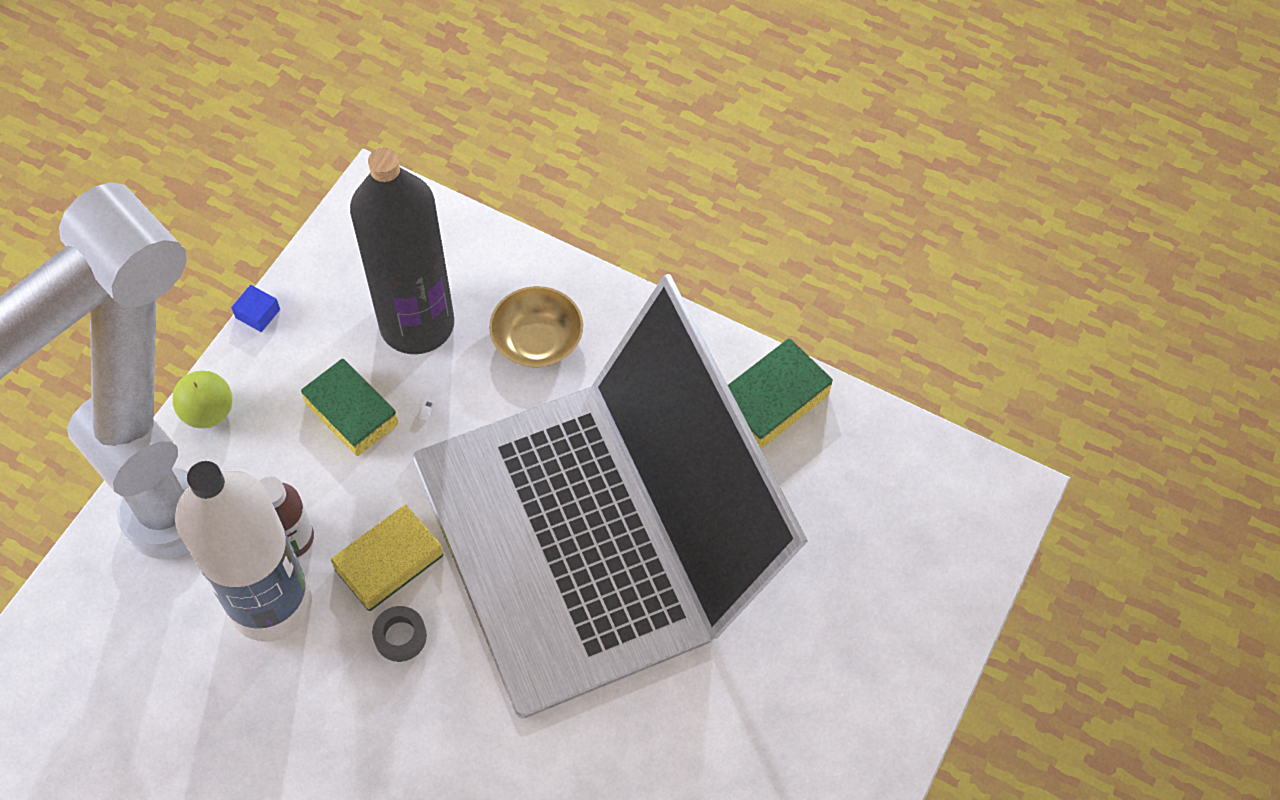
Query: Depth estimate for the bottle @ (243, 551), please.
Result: Roughly 5 ft.
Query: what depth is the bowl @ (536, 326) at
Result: 6 ft or so.
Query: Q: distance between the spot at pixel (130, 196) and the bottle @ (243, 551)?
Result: Roughly 1 ft.
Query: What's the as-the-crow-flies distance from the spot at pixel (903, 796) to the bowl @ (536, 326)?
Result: That's roughly 2 ft.
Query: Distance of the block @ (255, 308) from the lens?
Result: Close to 6 ft.
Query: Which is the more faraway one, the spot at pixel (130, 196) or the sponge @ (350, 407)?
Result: The sponge @ (350, 407) is the more distant one.
